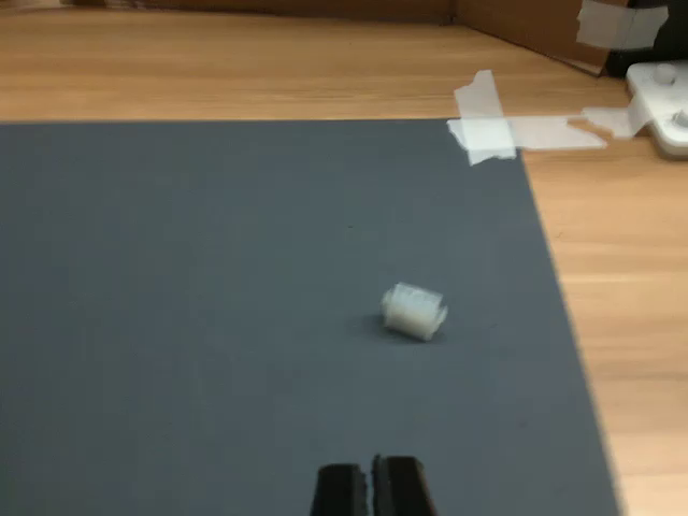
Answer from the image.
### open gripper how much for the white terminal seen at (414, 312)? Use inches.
Approx. 1.2 in

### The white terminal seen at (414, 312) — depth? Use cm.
Approx. 31.5 cm

